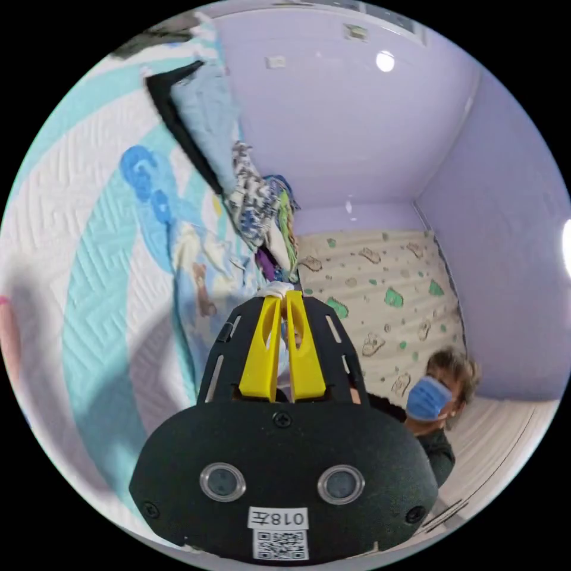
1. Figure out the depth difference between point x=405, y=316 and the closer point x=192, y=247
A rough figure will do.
It's 126 cm deeper.
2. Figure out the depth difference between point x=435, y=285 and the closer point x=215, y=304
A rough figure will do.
It's 124 cm deeper.
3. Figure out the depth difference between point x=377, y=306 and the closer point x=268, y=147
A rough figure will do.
It's 41 cm deeper.
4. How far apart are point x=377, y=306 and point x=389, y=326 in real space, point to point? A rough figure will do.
The distance is about 25 cm.
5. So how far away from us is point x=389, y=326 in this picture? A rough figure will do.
153 cm.
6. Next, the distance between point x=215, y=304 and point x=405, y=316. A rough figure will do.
Looks like 188 cm.
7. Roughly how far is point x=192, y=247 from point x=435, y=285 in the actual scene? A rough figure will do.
My estimate is 240 cm.
